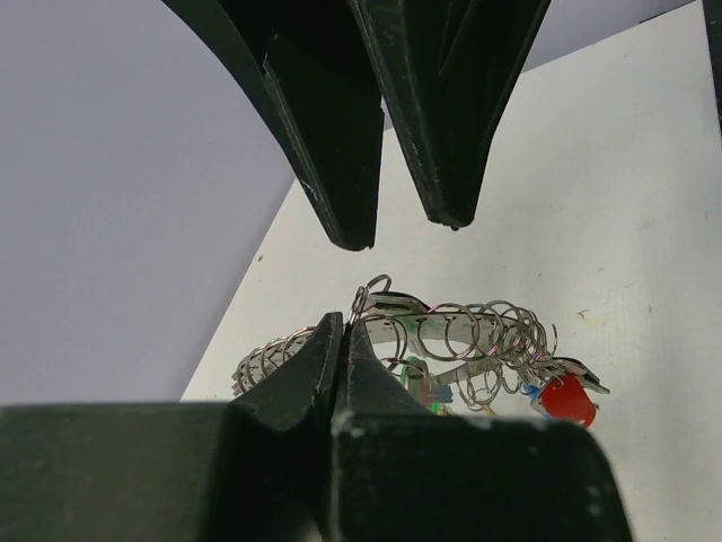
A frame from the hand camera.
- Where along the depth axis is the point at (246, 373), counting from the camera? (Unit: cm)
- ~18.2cm.
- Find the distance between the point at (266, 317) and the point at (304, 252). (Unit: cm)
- ~12.6cm.
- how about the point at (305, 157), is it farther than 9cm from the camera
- Yes.
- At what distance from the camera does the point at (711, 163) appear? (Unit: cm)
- ~38.4cm.
